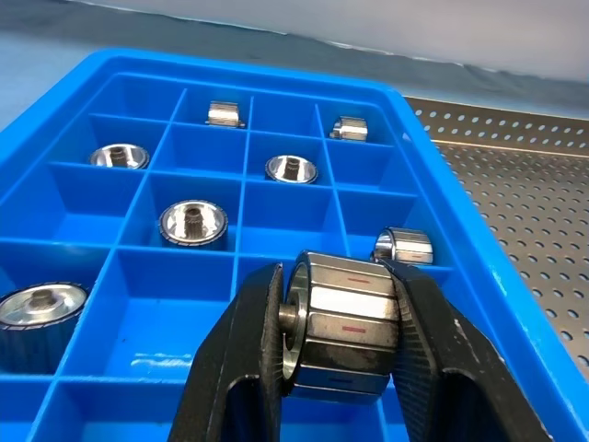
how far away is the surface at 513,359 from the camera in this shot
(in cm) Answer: 13.2 cm or so.
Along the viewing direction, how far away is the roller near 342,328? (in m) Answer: 0.077 m from the camera.
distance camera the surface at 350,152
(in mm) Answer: It's about 249 mm away.
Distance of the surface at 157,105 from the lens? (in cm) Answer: About 26.4 cm from the camera.
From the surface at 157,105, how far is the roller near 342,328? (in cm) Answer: roughly 24.3 cm
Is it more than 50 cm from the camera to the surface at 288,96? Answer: no
